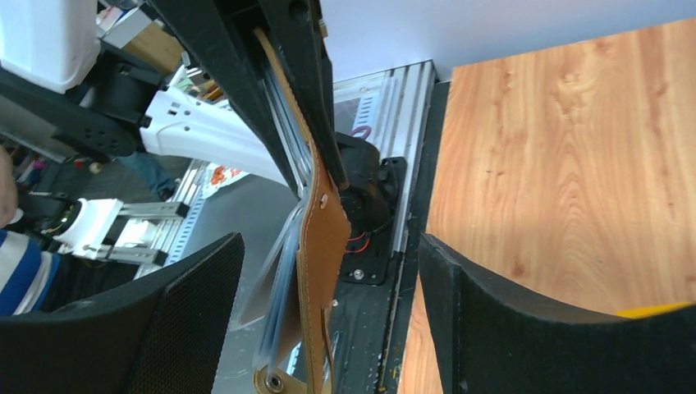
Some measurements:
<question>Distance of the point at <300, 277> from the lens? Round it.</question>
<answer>That's 13 cm.</answer>
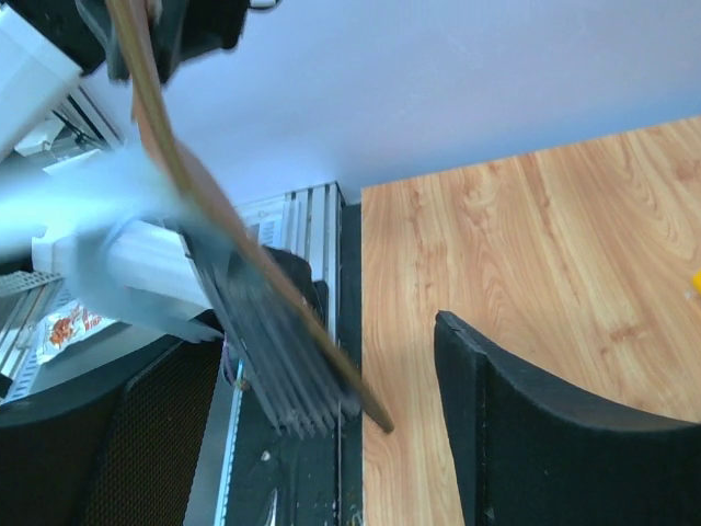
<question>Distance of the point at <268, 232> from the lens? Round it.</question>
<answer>That's 75 cm.</answer>
